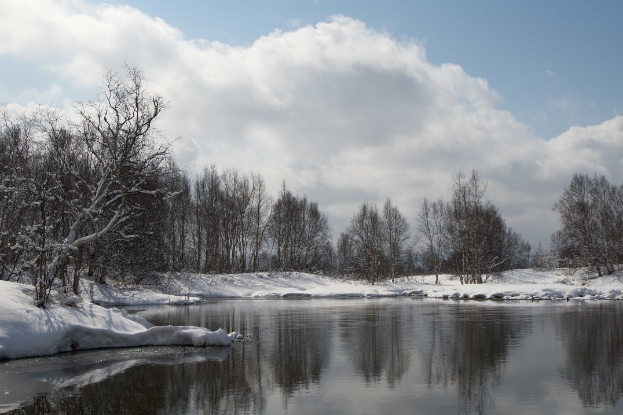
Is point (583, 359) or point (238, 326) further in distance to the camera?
point (238, 326)

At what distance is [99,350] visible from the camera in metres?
15.4

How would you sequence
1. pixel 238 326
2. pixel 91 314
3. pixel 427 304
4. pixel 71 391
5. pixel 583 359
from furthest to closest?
pixel 427 304, pixel 238 326, pixel 91 314, pixel 583 359, pixel 71 391

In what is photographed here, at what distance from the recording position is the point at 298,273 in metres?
62.1

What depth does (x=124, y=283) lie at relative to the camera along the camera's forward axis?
4089cm

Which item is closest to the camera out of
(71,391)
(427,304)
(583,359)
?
(71,391)

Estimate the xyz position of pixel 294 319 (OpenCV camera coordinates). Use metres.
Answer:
(-0.86, 5.62, 25.92)

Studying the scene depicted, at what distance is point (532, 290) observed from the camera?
141 ft

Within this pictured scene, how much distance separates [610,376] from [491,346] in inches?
186

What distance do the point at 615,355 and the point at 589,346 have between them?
5.15ft

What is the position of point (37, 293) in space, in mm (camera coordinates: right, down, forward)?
(-8140, 2552, 15449)

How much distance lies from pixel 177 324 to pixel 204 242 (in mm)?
43840

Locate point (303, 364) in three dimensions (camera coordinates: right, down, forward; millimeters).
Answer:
(-216, 4064, 13344)

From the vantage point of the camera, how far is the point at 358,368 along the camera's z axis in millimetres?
12745

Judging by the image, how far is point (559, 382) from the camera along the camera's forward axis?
10.8m

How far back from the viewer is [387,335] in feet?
61.7

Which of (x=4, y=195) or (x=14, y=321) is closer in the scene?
(x=14, y=321)

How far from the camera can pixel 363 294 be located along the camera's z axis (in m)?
51.6

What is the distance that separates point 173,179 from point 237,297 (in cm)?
1297

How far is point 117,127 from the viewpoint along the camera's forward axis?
23.8 meters

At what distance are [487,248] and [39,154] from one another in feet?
143

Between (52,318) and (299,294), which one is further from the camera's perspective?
(299,294)

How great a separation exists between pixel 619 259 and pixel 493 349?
157ft
